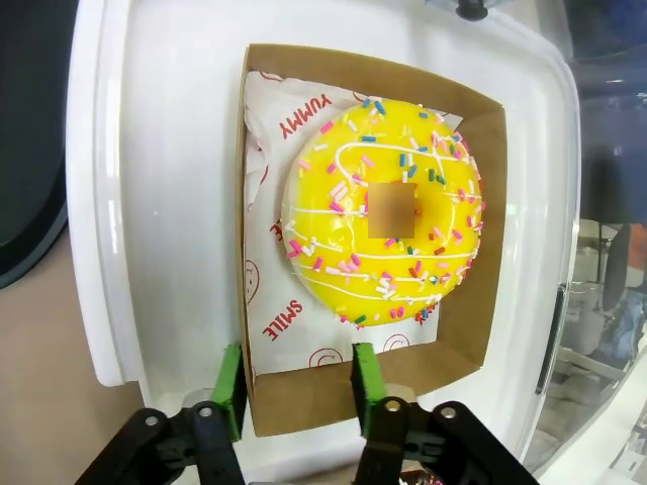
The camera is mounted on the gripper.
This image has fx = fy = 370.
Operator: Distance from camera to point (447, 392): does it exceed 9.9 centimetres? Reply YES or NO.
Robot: YES
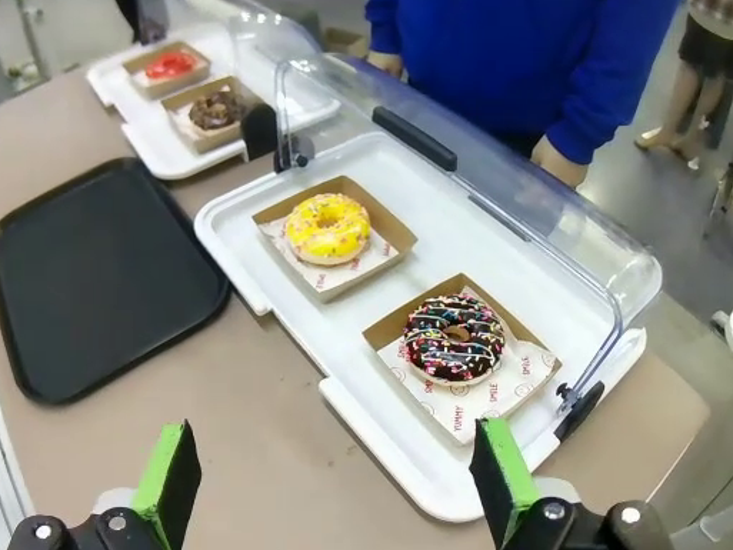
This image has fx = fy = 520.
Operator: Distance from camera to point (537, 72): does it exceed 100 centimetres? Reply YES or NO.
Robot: NO
